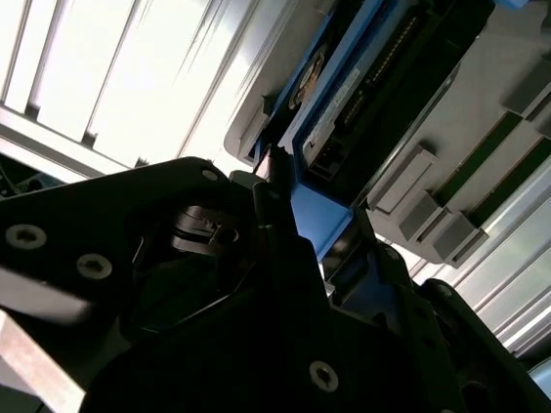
the disk @ (377, 88) range from camera:
11.9 cm.
pixel (513, 110) camera depth:
24.8 cm.
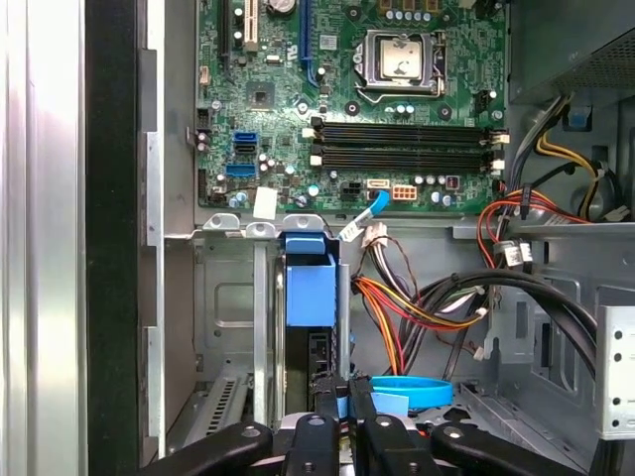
the disk @ (309, 288) range from camera:
17.1 cm.
pixel (423, 317) camera depth:
25.6 cm.
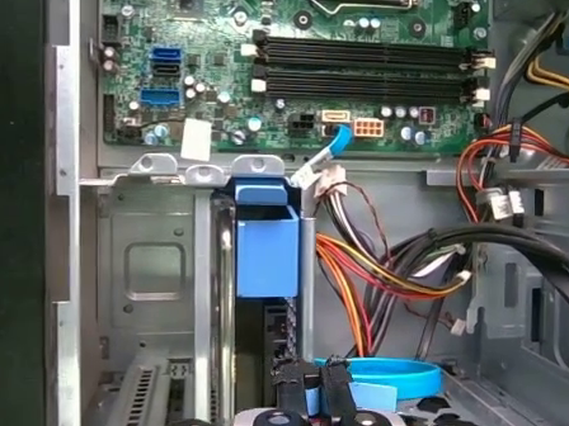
pixel (301, 348) range from camera:
18.7 cm.
the motherboard @ (294, 6) camera depth:
30.9 cm.
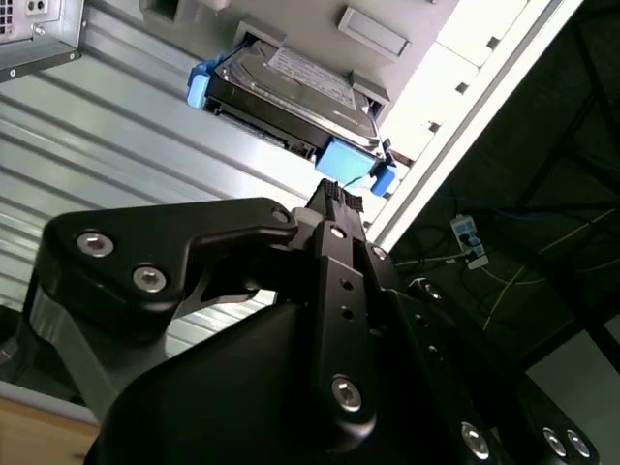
pixel (365, 150) range from camera:
20.3 cm.
the disk @ (291, 92) camera depth:
20.8 cm.
